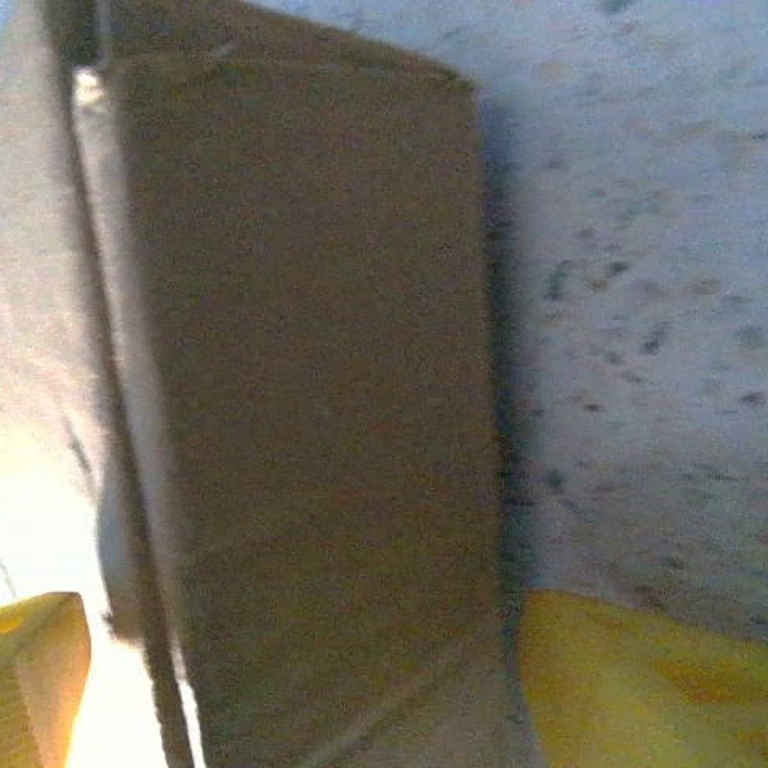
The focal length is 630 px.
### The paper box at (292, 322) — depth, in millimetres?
72 mm

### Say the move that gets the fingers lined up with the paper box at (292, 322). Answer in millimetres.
left 1 mm; up 47 mm

